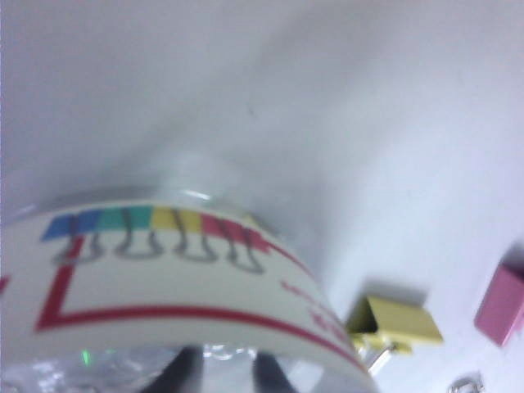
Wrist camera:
The pink clip, left or right of the fingertips, and how much? Round it. To line the gripper up with the pink clip, it needs to move 9 centimetres right.
